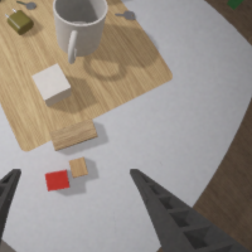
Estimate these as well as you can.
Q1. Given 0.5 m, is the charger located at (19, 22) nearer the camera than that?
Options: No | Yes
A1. Yes

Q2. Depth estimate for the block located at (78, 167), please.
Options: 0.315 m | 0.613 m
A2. 0.315 m

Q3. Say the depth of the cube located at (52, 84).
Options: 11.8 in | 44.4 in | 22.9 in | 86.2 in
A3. 11.8 in

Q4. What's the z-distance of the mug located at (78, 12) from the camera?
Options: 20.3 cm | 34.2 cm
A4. 34.2 cm

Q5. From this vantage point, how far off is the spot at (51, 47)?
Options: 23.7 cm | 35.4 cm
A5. 35.4 cm

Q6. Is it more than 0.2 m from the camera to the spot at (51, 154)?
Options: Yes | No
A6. Yes

